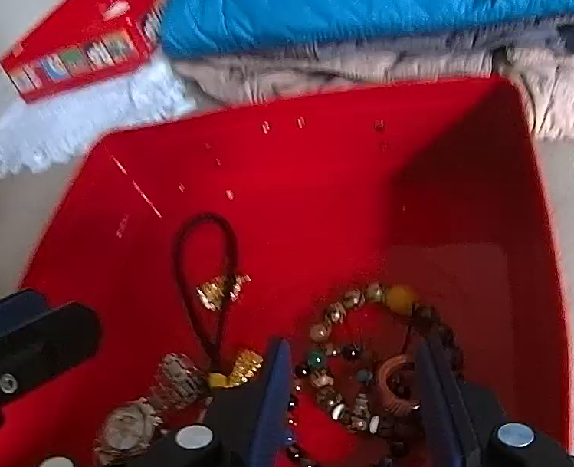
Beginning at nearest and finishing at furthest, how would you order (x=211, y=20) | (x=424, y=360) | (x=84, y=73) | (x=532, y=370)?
(x=424, y=360) → (x=532, y=370) → (x=211, y=20) → (x=84, y=73)

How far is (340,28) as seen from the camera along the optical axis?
28.6 centimetres

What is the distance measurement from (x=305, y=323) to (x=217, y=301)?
52mm

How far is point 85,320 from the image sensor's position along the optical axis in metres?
0.138

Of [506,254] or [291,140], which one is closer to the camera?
[506,254]

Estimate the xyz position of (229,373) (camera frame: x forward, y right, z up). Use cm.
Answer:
(22.7, -3.0, -6.9)

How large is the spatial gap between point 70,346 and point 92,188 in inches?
6.58

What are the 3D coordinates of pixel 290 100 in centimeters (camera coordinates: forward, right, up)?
(23.6, 0.1, 6.8)

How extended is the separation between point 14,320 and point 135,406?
0.083 m

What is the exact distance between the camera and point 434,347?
0.111 m

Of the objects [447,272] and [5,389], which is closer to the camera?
[5,389]

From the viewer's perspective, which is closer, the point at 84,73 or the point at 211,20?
the point at 211,20

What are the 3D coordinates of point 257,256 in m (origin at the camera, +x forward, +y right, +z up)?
(0.270, -0.017, -0.013)

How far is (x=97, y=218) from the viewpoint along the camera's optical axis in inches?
11.13

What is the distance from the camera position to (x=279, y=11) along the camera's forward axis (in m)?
0.297

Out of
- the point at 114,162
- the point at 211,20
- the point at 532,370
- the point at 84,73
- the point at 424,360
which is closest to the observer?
the point at 424,360

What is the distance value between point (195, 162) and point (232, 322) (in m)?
0.104

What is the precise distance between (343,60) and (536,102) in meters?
0.135

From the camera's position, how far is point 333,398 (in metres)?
0.197

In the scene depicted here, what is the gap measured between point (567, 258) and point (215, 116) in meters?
0.200

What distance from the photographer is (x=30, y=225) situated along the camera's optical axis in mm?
382

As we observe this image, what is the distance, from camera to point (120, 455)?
0.674ft

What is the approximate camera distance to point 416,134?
237 mm
